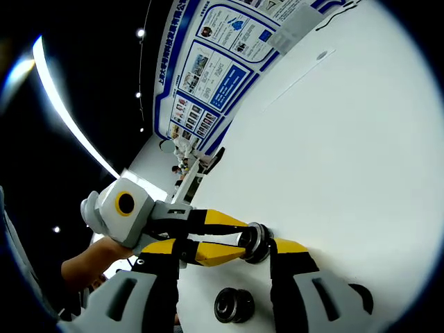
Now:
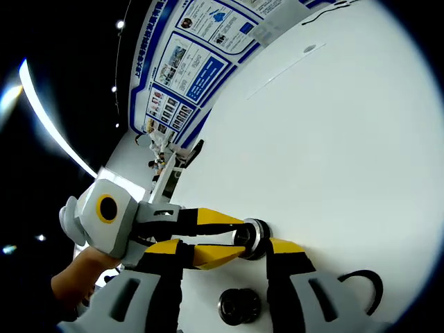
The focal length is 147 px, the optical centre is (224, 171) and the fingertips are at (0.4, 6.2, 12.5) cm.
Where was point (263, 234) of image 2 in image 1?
[264, 237]
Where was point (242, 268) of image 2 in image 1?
[241, 270]
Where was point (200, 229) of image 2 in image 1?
[207, 229]
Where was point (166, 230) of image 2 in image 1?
[176, 227]
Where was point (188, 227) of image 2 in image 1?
[196, 226]
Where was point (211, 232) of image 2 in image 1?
[218, 232]
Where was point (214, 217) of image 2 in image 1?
[221, 218]
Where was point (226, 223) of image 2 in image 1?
[231, 225]
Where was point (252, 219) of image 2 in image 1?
[256, 223]
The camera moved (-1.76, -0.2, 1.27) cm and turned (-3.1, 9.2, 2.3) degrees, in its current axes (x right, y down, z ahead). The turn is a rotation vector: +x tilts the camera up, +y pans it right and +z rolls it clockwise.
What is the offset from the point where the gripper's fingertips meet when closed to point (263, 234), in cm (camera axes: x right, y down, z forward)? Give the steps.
In image 1: (264, 237)
Lens distortion: small
Without the rotation = (264, 237) rotated by (3.1, -9.2, -2.3) degrees = (241, 225)
Parallax in x = 241 − 263 = -22 px
Pixels from centre = 241 − 224 = 17 px
Depth = (focal length × move right − pixels from centre × move ahead) ÷ parallax = (147 × (-1.76) − 17 × 1.27) ÷ (-22) = (-258.72 − 21.59) ÷ (-22) = -280.31 ÷ (-22) = 12.7 cm
Right of the camera ≈ 3.7 cm
Down from the camera ≈ 6.0 cm
Offset = (right, down, depth) − fingertips = (3.7, 6.0, 12.7) − (0.4, 6.2, 12.5) = (3.3, -0.2, 0.2) cm
Between the fingers? maybe
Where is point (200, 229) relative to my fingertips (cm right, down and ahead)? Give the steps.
In image 1: (207, 229)
Lens distortion: small
Without the rotation = (207, 229) rotated by (3.1, -9.2, -2.3) degrees = (185, 223)
Parallax in x = 185 − 200 = -15 px
Pixels from centre = 185 − 224 = -39 px
Depth = (focal length × move right − pixels from centre × move ahead) ÷ parallax = (147 × (-1.76) − (-39) × 1.27) ÷ (-15) = (-258.72 − (-49.53)) ÷ (-15) = -209.19 ÷ (-15) = 13.9 cm
Right of the camera ≈ -2.5 cm
Down from the camera ≈ 5.9 cm
Offset = (right, down, depth) − fingertips = (-2.5, 5.9, 13.9) − (0.4, 6.2, 12.5) = (-2.9, -0.3, 1.4) cm
Between the fingers? maybe
